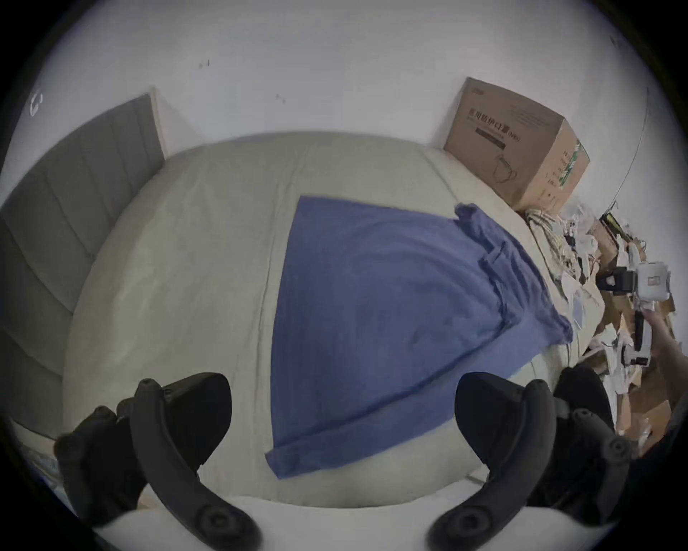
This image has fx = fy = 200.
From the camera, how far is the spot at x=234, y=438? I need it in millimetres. 167 millimetres
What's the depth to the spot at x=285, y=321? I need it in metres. 0.268 metres
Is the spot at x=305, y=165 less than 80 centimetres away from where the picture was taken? yes
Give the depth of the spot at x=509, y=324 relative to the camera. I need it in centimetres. 29.8 centimetres
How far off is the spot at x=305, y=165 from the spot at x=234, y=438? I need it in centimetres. 64.7 centimetres
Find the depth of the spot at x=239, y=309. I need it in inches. 10.6 inches
